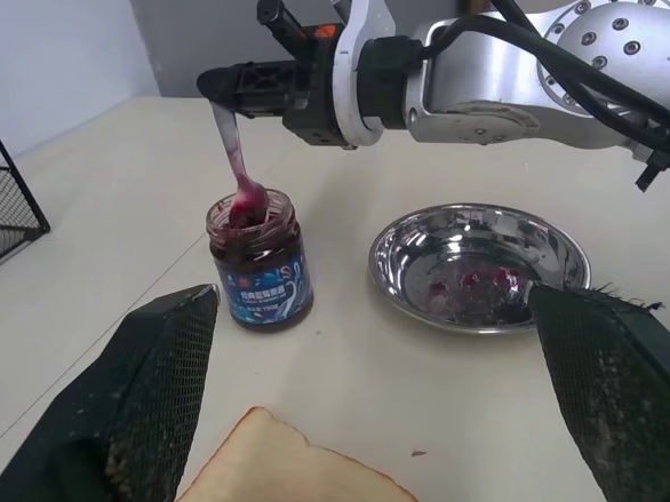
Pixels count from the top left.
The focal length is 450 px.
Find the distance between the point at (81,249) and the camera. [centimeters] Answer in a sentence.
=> The estimated depth of the point at (81,249) from the camera is 40 centimeters.
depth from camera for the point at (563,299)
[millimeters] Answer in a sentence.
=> Relative to the camera, the point at (563,299) sits at a depth of 87 millimeters.
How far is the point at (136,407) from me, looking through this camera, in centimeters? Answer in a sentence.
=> In this image, the depth of the point at (136,407) is roughly 6 centimeters.
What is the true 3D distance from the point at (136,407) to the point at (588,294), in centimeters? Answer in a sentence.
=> The actual distance between the point at (136,407) and the point at (588,294) is close to 8 centimeters.
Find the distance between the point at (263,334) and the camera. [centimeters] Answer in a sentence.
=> From the lens, the point at (263,334) is about 29 centimeters away.
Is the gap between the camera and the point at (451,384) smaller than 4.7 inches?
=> nope
